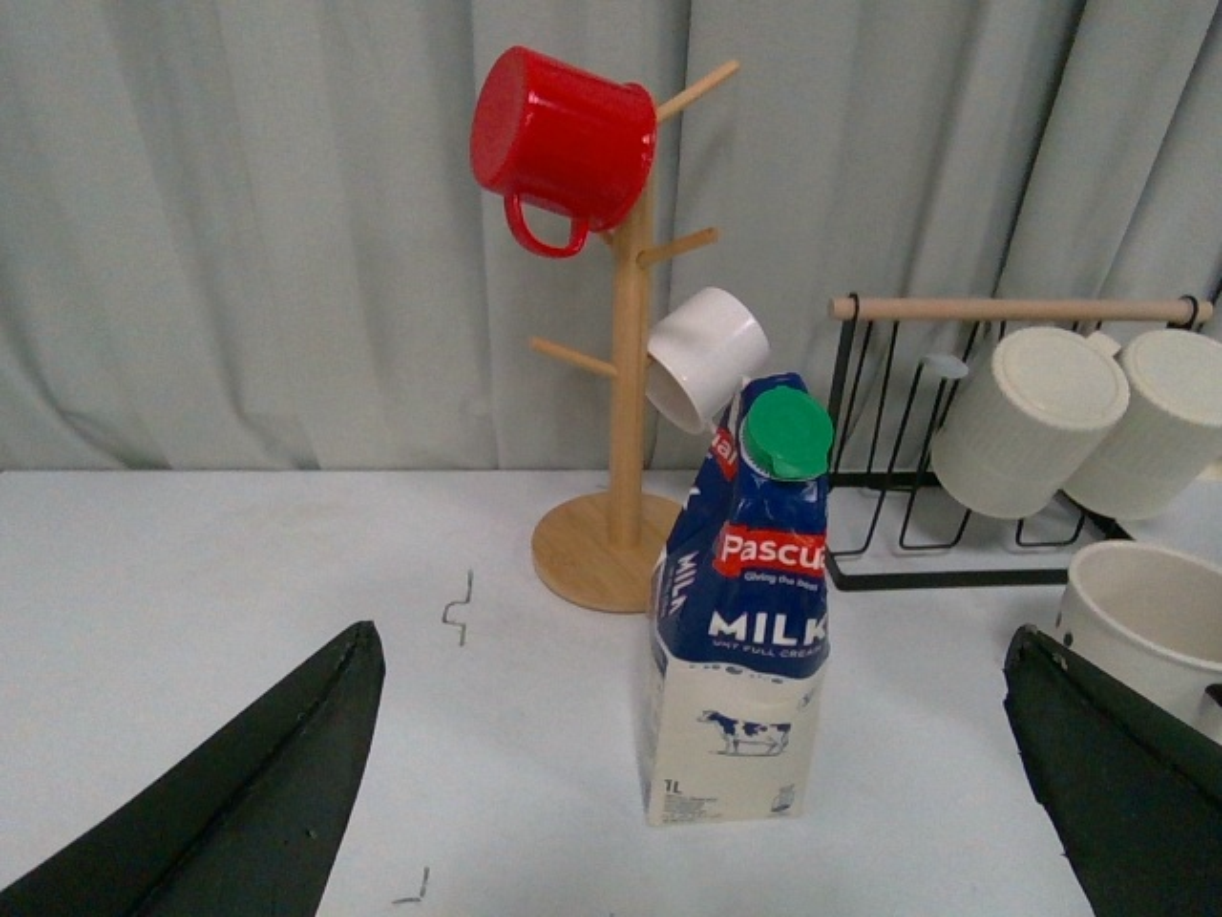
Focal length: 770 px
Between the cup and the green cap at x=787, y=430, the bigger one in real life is the cup.
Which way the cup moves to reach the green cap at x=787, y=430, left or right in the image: right.
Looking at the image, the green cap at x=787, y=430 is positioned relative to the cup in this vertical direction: down.
